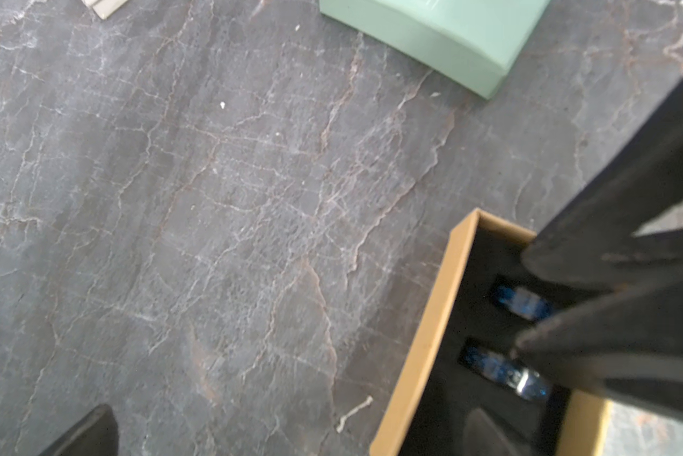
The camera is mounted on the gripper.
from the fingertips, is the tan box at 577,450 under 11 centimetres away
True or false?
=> true
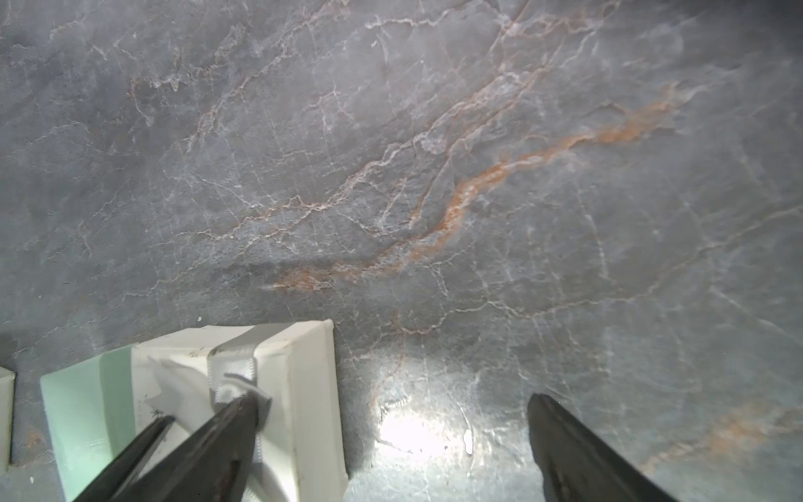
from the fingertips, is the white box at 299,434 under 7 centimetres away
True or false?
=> true
